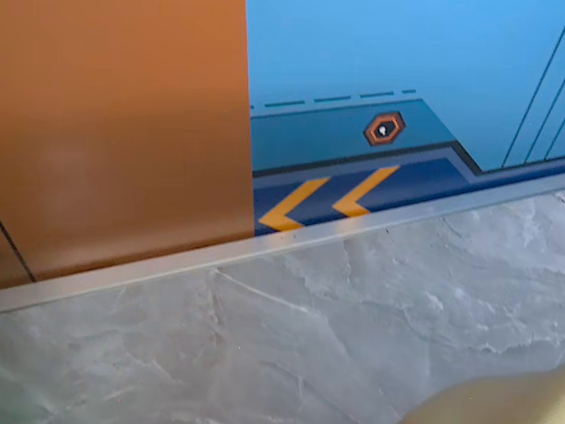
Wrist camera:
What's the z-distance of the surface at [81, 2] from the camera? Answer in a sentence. In this image, the depth of the surface at [81, 2] is roughly 38.2 centimetres.
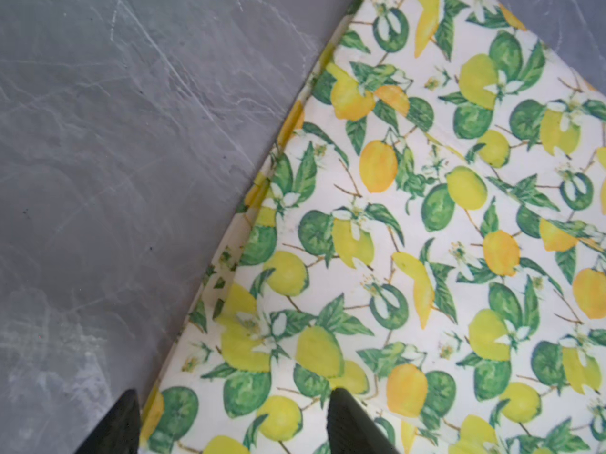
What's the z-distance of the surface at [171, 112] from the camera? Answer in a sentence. In this image, the depth of the surface at [171, 112] is roughly 13.9 centimetres.
